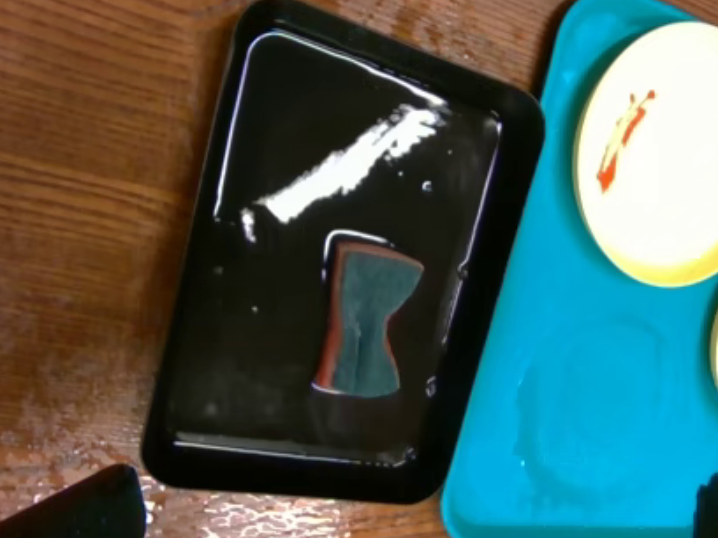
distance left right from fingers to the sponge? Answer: Left: 2.8 cm.
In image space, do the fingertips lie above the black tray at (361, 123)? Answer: No.
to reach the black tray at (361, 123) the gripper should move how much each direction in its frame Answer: Left: 3.6 cm, up: 1.3 cm, forward: 28.7 cm.
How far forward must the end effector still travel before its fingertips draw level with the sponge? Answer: 26.7 cm.
